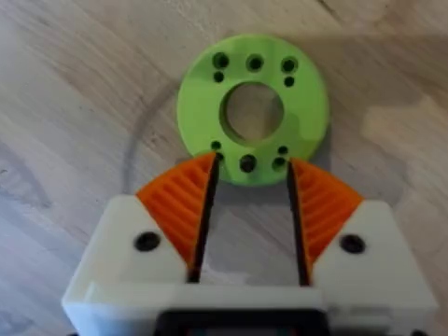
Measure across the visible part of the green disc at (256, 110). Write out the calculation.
Actual size ≈ 8.8 cm
Edge pixels: (195, 60), (311, 155)
Size in pixels = √((311 - 195)² + (155 - 60)²) = 150 px
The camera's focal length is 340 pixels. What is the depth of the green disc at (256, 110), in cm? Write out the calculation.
Depth = focal length · actual size / size in pixels = 340 · 8.8 / 150 = 19.9 cm
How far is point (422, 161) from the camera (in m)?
0.22
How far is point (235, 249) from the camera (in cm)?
24.2
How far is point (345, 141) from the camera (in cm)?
22.0
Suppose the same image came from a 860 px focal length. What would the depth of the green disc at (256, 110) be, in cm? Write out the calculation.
Depth = focal length · actual size / size in pixels = 860 · 8.8 / 150 = 50.5 cm
